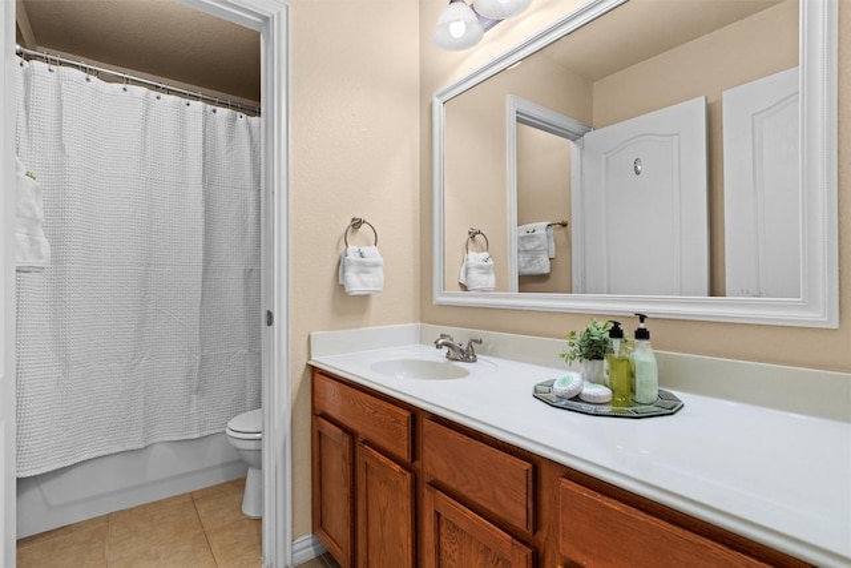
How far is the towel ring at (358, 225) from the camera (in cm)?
176.4
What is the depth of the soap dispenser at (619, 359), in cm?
99.9
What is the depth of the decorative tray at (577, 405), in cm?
93.8
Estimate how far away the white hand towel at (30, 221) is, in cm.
116.6
